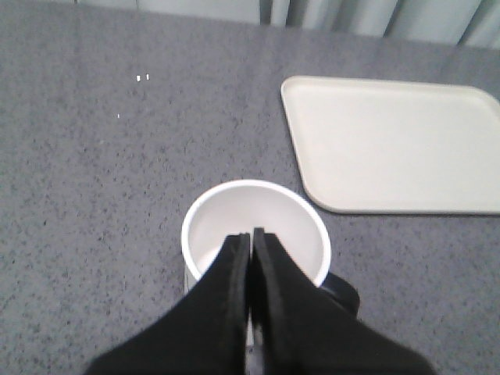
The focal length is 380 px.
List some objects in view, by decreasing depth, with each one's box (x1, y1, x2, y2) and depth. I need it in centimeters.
1. white tray: [281, 77, 500, 213]; 43.8 cm
2. white bowl: [181, 180, 331, 291]; 28.1 cm

